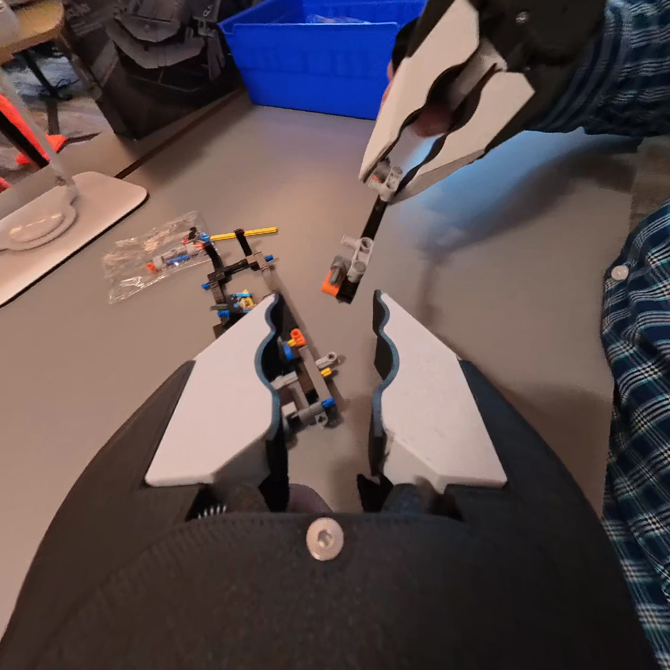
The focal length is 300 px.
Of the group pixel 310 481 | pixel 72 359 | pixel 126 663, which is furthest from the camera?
pixel 72 359

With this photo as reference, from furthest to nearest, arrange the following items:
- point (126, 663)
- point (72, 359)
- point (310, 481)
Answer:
1. point (72, 359)
2. point (310, 481)
3. point (126, 663)

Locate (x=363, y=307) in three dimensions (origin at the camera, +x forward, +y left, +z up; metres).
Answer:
(0.252, -0.023, 0.024)

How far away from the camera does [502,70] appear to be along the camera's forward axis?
0.572ft

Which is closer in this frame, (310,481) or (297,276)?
(310,481)

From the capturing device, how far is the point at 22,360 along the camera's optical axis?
260 millimetres

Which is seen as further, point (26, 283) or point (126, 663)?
point (26, 283)

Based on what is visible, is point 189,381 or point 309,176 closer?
point 189,381

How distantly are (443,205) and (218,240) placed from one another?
23.7 centimetres

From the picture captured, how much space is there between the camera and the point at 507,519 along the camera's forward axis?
5.7 cm

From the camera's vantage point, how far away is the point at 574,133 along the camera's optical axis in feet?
1.153

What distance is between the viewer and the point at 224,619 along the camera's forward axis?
4.2 cm

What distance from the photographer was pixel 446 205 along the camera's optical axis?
30.8cm

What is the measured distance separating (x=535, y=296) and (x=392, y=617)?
0.256 m

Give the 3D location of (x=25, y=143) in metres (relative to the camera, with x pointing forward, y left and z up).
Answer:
(1.384, 1.475, 0.918)

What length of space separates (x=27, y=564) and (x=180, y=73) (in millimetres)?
634

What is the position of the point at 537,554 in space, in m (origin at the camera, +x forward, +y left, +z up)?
(0.053, -0.034, -0.036)

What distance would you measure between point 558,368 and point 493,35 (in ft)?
0.680

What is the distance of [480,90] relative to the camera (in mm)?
174

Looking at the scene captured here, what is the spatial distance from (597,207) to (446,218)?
0.434 feet

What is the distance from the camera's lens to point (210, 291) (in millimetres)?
280

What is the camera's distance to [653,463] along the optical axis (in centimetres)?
16.5

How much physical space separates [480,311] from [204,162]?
40.9cm
